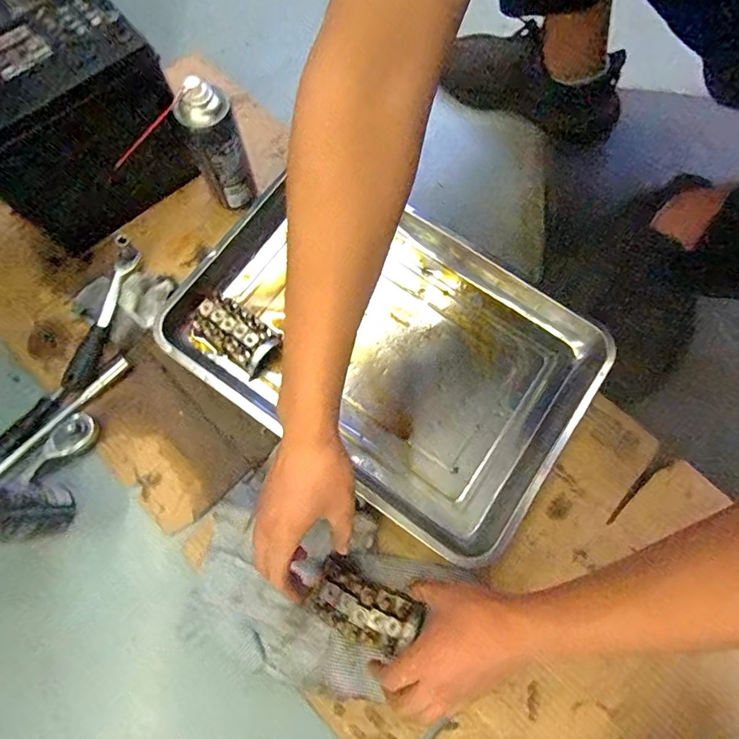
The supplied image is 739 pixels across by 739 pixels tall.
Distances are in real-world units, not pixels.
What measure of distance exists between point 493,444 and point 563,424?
83 millimetres

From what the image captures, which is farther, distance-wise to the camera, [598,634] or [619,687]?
[619,687]

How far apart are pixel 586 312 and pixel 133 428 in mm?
620

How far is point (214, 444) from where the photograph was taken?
565 mm

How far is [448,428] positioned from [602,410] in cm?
19.4

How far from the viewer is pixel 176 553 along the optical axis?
527mm

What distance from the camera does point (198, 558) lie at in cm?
52.4

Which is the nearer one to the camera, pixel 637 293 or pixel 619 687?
pixel 619 687

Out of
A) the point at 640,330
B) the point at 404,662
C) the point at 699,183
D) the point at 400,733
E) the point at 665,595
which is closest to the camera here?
the point at 665,595

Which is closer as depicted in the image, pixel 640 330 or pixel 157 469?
pixel 157 469

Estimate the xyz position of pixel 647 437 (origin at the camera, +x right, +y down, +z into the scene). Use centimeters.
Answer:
(33.7, 8.3, 56.2)

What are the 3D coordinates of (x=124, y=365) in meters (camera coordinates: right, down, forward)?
(-0.310, -0.005, 0.576)

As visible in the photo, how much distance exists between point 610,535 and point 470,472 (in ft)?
0.575

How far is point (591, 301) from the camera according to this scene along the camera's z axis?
2.109 feet

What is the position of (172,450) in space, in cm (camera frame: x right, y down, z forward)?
(-24.2, 9.9, 56.0)

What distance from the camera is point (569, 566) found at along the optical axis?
0.531m

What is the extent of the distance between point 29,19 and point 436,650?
744 mm

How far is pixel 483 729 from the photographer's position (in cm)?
48.6

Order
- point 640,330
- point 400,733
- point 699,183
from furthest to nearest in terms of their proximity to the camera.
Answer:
point 640,330
point 699,183
point 400,733

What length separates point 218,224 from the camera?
65.3 cm

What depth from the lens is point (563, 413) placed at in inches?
21.51

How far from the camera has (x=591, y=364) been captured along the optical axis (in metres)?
0.564

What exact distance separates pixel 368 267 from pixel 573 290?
43.0 cm
